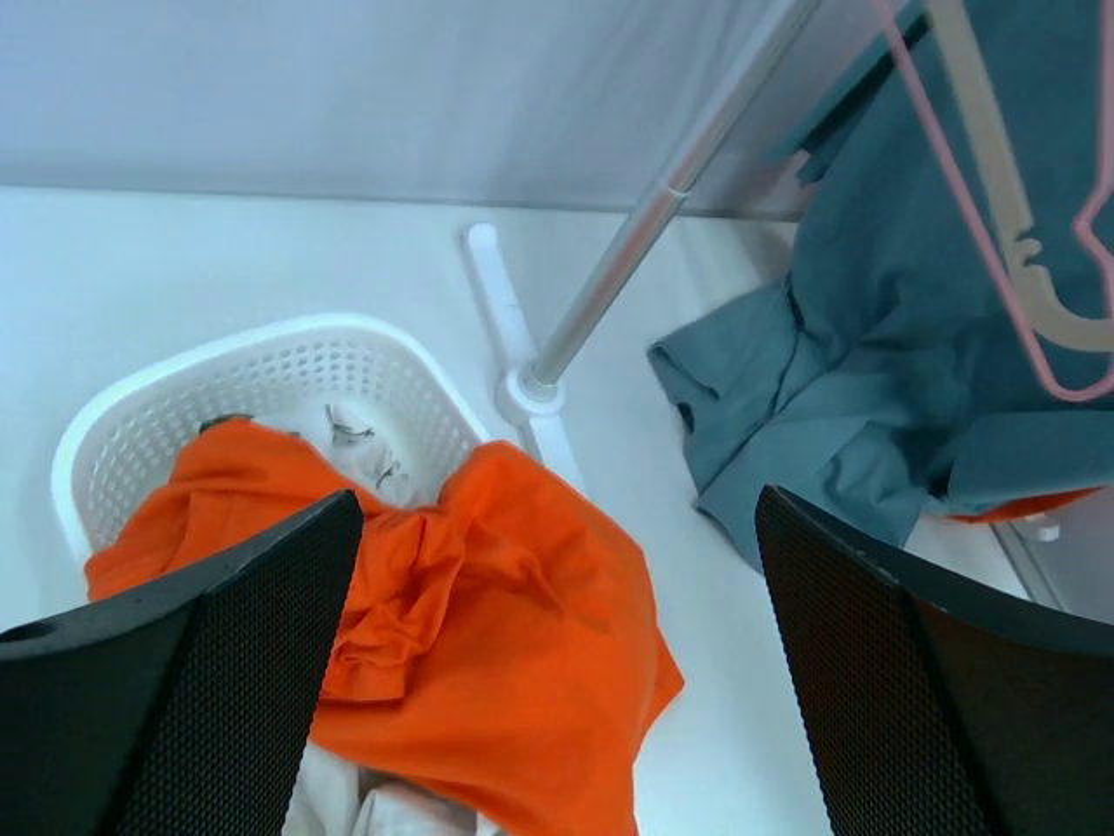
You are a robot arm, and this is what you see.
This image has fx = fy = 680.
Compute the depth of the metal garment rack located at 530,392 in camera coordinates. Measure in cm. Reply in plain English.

The metal garment rack located at 530,392 sits 56.1 centimetres from the camera.

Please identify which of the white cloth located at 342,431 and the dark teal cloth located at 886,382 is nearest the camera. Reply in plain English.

Measured from the camera, the closer of the white cloth located at 342,431 and the dark teal cloth located at 886,382 is the white cloth.

